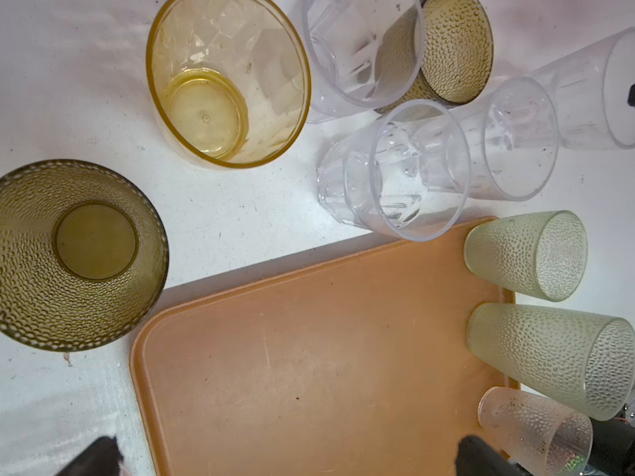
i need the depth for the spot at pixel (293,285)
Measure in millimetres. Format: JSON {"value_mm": 294}
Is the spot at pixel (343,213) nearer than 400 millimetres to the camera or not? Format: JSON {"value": true}
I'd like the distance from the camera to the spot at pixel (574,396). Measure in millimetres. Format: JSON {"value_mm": 296}
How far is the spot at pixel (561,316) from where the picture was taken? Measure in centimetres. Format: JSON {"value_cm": 32.5}
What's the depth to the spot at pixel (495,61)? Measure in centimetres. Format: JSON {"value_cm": 39.2}
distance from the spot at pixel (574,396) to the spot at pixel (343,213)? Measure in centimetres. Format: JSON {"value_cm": 22.7}
